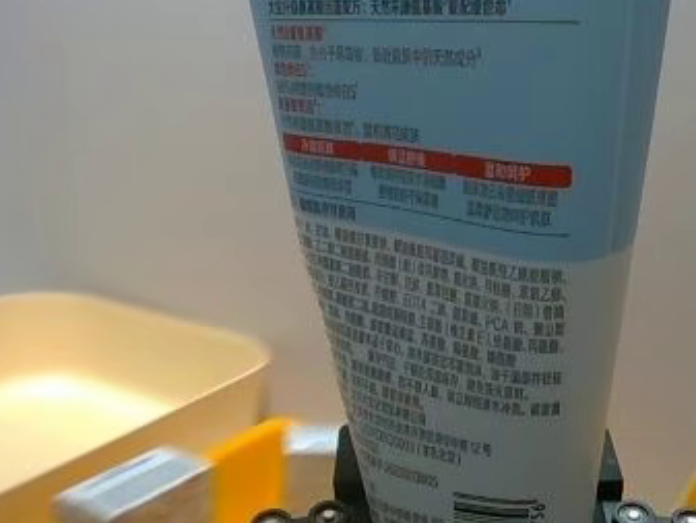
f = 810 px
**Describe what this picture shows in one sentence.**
A close-up of the back of a blue and white tube with Chinese text, with a blurry pale yellow bin and an orange item to its left.

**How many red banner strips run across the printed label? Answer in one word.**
One

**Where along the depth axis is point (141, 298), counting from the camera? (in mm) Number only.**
684

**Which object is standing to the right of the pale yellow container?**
A blue and white tube covered in printed text is to the right of the container.

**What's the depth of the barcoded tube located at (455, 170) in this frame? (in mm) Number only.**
115

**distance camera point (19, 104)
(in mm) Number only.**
721

